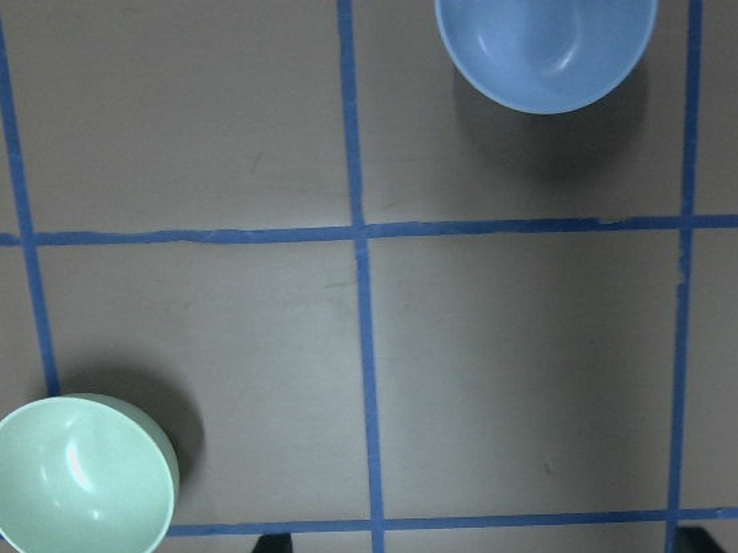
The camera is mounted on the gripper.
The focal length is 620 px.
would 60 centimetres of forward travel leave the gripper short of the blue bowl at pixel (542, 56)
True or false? false
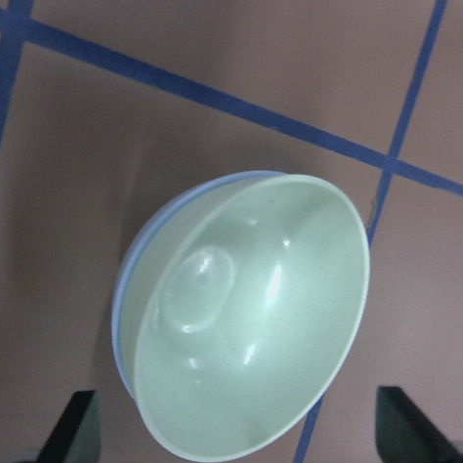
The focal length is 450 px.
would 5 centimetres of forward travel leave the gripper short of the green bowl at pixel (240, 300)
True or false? true
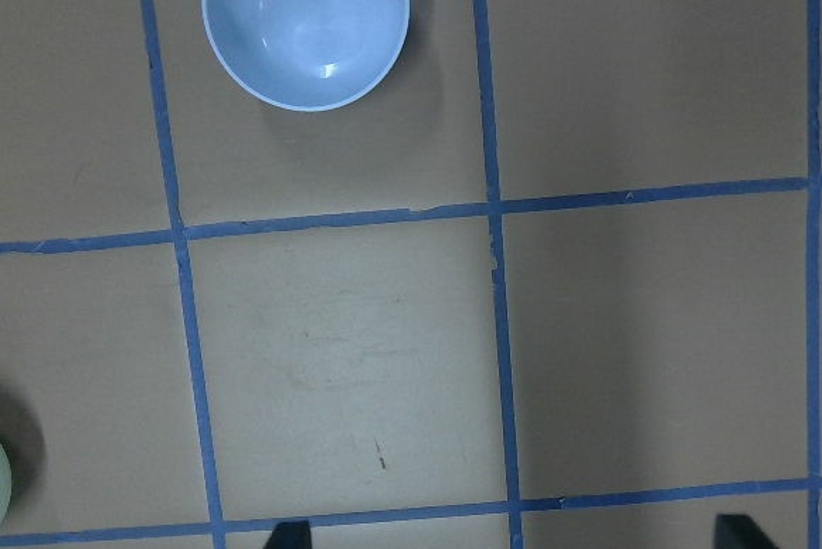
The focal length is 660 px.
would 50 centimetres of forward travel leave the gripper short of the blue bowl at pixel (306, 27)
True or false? false
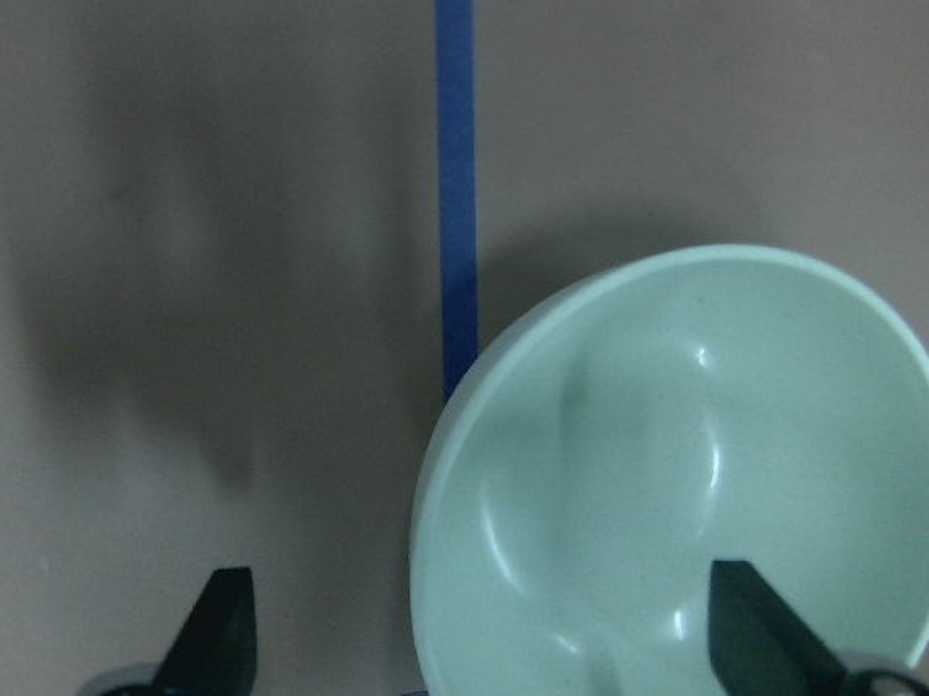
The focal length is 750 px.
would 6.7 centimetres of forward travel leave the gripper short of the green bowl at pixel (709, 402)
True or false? false
